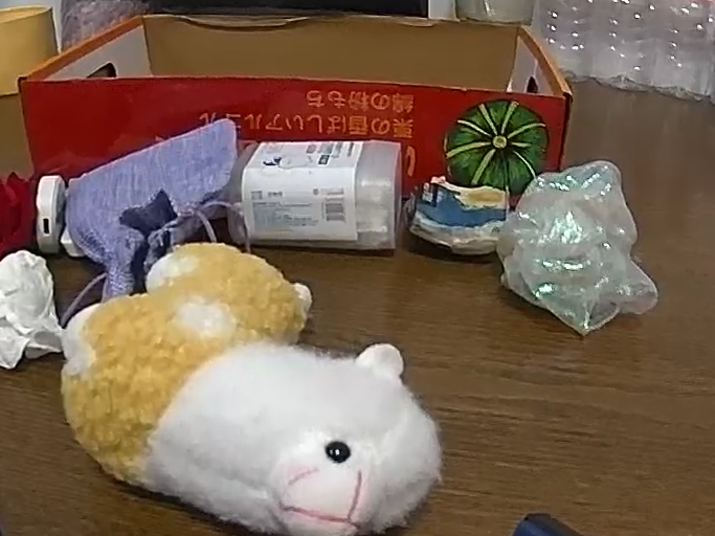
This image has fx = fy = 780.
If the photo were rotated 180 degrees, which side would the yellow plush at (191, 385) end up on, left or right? Right.
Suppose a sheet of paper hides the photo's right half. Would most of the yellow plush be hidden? No.
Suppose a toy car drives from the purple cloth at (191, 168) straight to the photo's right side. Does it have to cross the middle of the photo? Yes.
